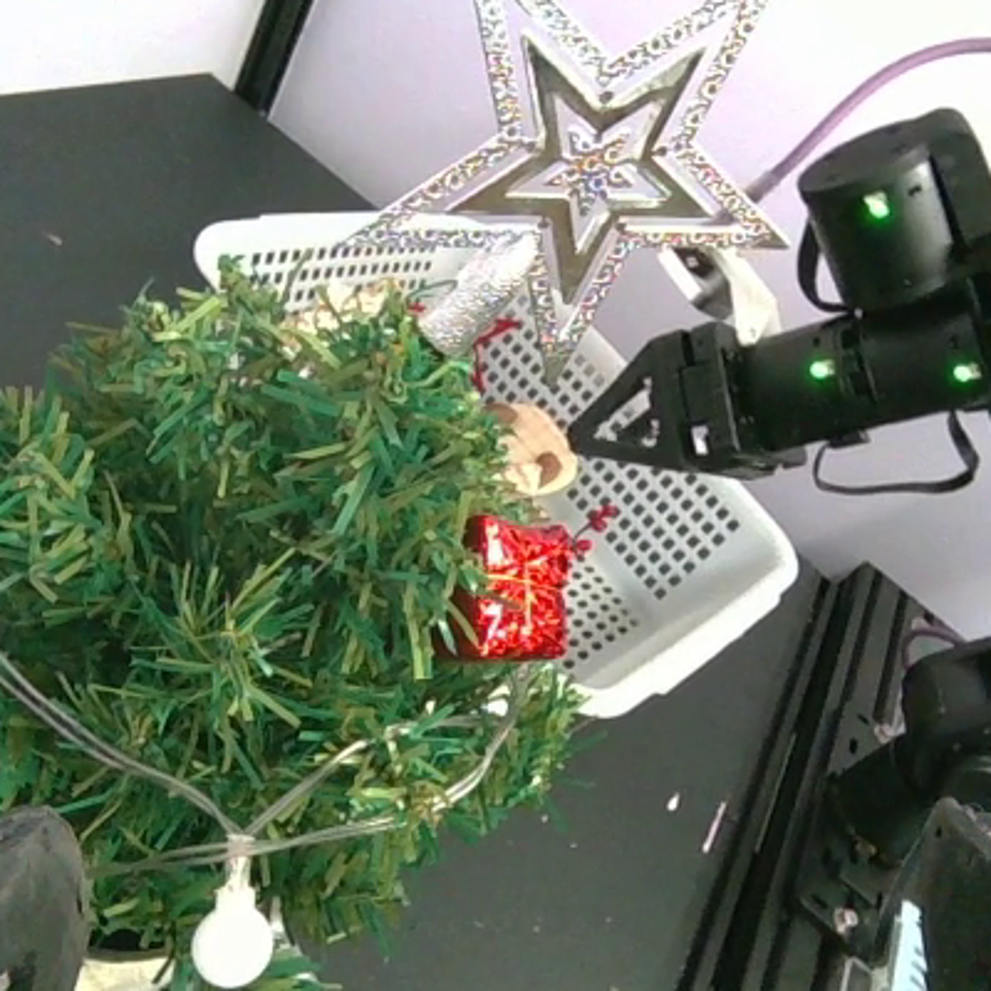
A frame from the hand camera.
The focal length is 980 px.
If every pixel's y is replaced by the image height minus y, which side of the ornament at (516, 620) does the white bulb at (231, 947) land on, right or left? left
If this photo were rotated 90 degrees counterclockwise, would the silver star topper at (593, 162) be below or above the white bulb at (231, 947)? above
With pixel rows counted downward from the top edge, which has the larger row number, the silver star topper at (593, 162) or the ornament at (516, 620)? the ornament
